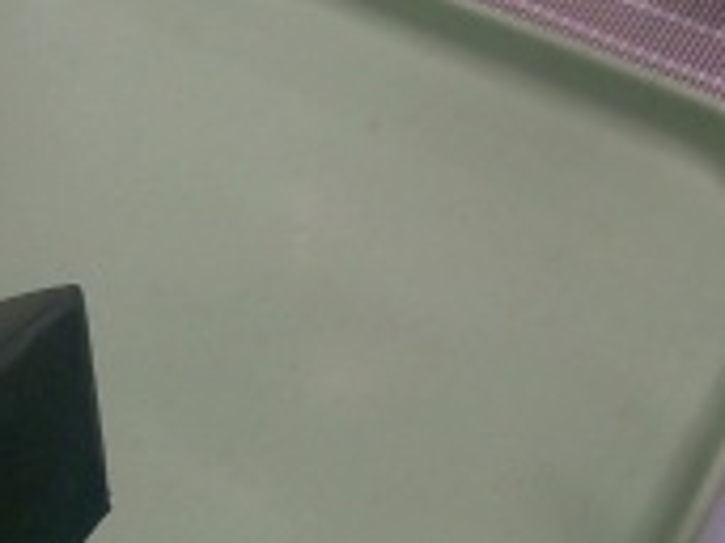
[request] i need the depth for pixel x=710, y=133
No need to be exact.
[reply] It's 17 cm away.
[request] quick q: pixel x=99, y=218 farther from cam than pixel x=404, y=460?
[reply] yep
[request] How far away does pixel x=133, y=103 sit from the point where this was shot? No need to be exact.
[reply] Close to 21 cm.
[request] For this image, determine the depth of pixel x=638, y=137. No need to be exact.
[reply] The depth is 18 cm.
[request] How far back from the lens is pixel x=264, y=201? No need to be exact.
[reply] Pixel x=264, y=201 sits about 19 cm away.
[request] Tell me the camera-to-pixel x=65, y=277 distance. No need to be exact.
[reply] 19 cm from the camera.
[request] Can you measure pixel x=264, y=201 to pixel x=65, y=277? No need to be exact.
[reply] That's roughly 4 cm.
